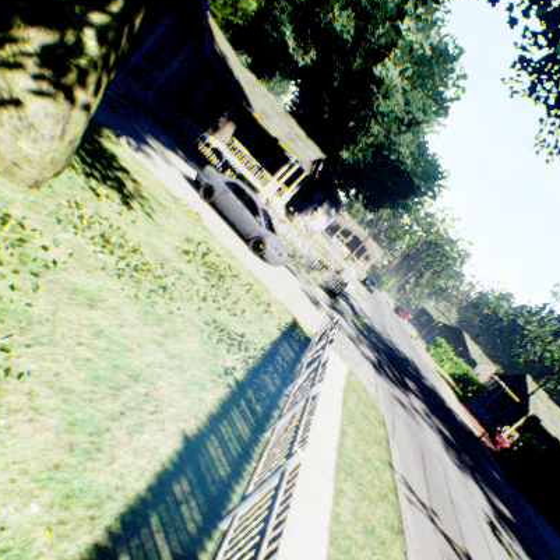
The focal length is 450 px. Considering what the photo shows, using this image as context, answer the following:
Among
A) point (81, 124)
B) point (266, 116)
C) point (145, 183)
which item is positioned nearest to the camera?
point (81, 124)

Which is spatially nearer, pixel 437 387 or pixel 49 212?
pixel 49 212

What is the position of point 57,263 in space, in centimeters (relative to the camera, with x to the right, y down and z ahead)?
(-311, -18, 702)

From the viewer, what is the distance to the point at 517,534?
1574cm

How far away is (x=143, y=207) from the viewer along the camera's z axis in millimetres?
12596

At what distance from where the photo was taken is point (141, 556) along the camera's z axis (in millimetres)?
4001

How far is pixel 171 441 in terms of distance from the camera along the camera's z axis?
5.61 m

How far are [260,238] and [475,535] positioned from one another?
43.6ft

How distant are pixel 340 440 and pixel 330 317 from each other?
12054 mm

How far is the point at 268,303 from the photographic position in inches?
567

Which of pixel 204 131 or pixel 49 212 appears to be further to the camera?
pixel 204 131

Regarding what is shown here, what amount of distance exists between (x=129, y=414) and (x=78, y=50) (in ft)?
19.8

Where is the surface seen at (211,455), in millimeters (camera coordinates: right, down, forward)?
(-897, 2388, 5951)

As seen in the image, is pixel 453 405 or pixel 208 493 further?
pixel 453 405

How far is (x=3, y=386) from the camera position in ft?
15.1

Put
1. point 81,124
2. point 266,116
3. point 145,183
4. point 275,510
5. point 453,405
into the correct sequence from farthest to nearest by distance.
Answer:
point 266,116 → point 453,405 → point 145,183 → point 81,124 → point 275,510

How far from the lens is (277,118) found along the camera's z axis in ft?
127

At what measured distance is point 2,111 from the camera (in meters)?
7.95

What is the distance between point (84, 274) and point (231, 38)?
1670 inches

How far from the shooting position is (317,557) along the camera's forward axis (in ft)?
18.2

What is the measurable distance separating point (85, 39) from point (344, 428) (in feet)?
29.1

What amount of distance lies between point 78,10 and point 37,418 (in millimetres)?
6555

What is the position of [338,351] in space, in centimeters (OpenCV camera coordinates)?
(229, 276, 1669)
